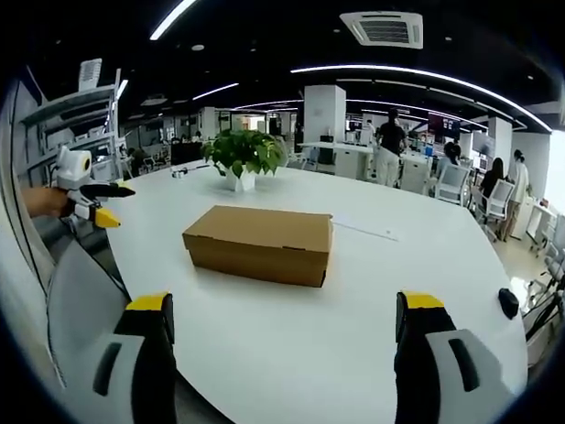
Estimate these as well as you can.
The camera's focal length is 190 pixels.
Figure out whether point (192, 260) or point (128, 175) is nearer the camera.
point (192, 260)
Guess how far point (419, 249) is from the lens.
0.45 m
I want to know how far point (394, 142) is from the camera.
2.22 m
So how far away from us is point (378, 117) in this picture?
5.23 m
Given point (407, 331) and point (311, 168), return the one farther from the camera.
point (311, 168)
What is the Euclidean distance between point (407, 331) and point (394, 142)?
2.82 m
